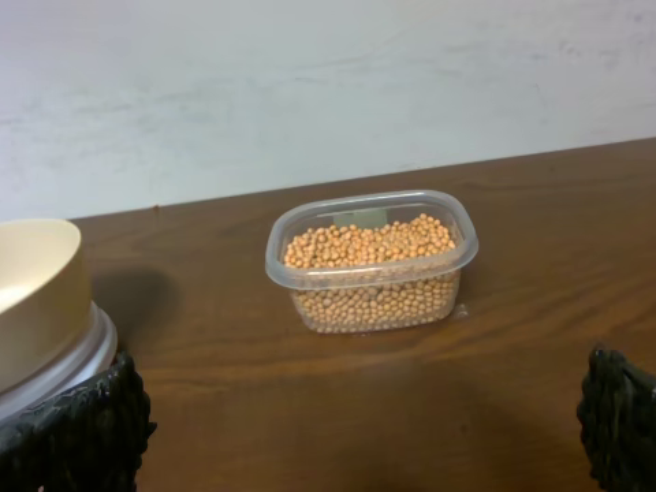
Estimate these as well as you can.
Operator: How far do I need to slide sideways to line up with the bowl at (7, 282)?
Robot: 11.8 in left
Operator: What's the distance from my viewpoint to the bowl at (7, 282)?
Robot: 14.7 in
